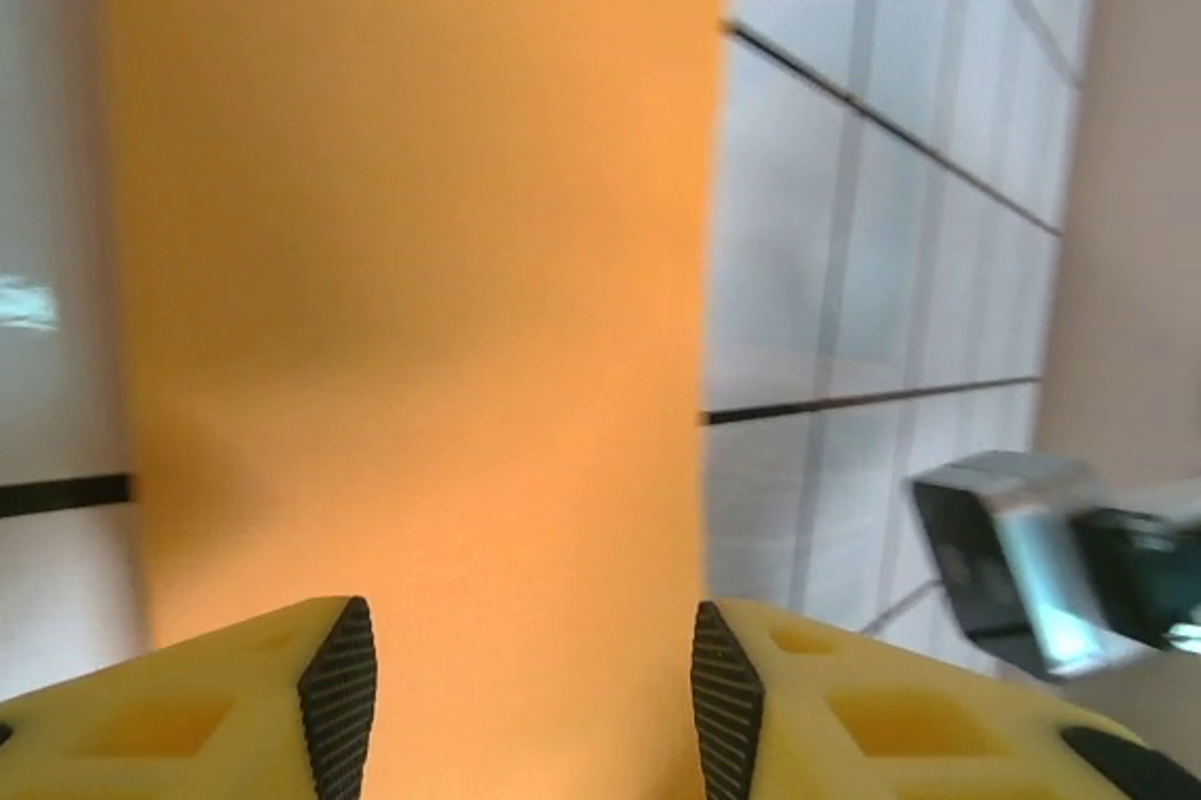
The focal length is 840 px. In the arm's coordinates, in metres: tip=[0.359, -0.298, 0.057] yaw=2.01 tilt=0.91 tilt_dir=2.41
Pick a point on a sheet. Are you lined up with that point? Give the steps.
Sheet: pixel (421, 243)
Going straight down, the gripper lands at: (279, 527)
Error right in the image ≈ 0.029 m
Error up in the image ≈ 0.042 m
Image right, in the arm's axes = (cos(yaw), sin(yaw)) = (cos(2.01), sin(2.01)) = (-0.425, 0.905)
Image up, in the arm's axes = (-sin(yaw), cos(yaw)) = (-0.905, -0.425)
Move = error right · image right + error up · image up = 0.029 · (-0.425, 0.905) + 0.042 · (-0.905, -0.425) = (-0.050, 0.008) m
Target = tip + move = (0.359, -0.298) + (-0.050, 0.008) = (0.309, -0.290) m
Length of the move = √((-0.050)² + 0.008²) = 0.051 m
Lined up (within 0.02 m)? 0.051 ≥ 0.02, so no
